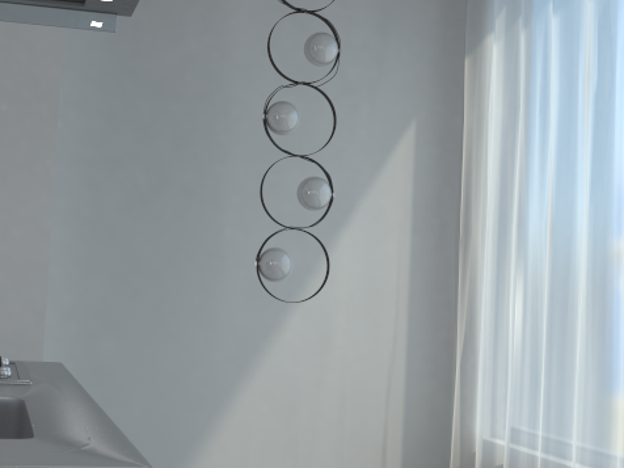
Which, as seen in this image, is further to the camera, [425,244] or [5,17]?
[425,244]

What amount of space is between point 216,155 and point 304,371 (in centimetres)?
121

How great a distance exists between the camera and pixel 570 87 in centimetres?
501

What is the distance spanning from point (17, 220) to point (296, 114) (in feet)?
4.46

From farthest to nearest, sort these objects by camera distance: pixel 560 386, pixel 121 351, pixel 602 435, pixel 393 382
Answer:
pixel 393 382
pixel 121 351
pixel 560 386
pixel 602 435

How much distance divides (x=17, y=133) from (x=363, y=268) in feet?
6.82

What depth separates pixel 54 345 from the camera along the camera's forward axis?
570 cm

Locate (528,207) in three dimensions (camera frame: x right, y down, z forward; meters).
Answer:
(0.98, -0.12, 5.32)

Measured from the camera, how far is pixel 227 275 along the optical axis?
19.5 feet

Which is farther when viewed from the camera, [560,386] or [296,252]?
[296,252]

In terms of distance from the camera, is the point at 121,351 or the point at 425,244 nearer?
the point at 121,351

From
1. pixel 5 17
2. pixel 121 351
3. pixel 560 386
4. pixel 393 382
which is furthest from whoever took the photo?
pixel 393 382

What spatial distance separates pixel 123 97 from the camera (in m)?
5.84

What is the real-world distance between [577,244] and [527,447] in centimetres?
97

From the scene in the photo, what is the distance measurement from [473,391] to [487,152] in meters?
1.20

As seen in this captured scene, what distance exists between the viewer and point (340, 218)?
6119mm

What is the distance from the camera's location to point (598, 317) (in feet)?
15.3

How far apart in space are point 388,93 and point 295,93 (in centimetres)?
51

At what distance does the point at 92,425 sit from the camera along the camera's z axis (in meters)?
2.02

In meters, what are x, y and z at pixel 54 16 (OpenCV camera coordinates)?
(-0.81, -0.69, 3.64)

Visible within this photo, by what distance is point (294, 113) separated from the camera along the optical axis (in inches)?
210

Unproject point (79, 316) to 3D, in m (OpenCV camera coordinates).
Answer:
(-1.16, 0.41, 5.74)

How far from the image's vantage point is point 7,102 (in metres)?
4.85
